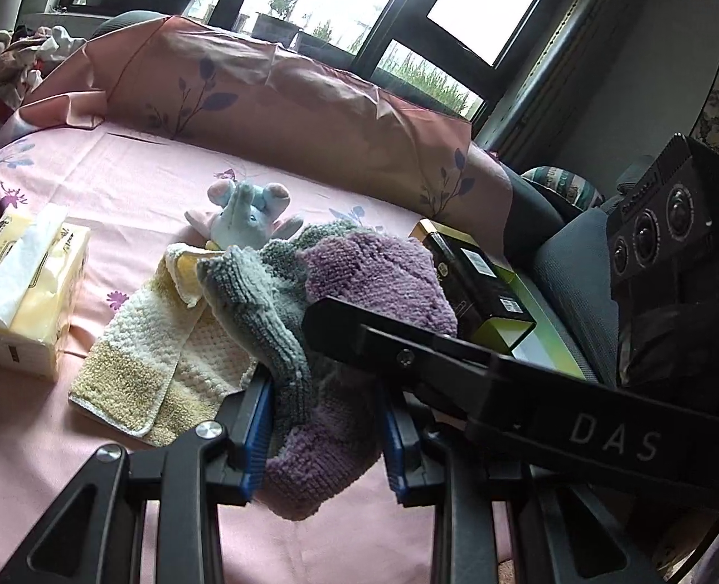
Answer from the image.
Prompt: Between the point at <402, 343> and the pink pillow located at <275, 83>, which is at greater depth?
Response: the pink pillow located at <275, 83>

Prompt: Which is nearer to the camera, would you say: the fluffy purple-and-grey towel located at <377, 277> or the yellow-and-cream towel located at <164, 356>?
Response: the fluffy purple-and-grey towel

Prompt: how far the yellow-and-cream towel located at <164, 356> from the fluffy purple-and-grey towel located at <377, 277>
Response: 7.0 inches

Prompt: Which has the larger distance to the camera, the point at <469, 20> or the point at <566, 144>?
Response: the point at <566, 144>

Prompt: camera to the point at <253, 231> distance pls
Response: 12.6 inches

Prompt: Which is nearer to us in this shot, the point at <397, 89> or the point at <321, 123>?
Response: the point at <321, 123>

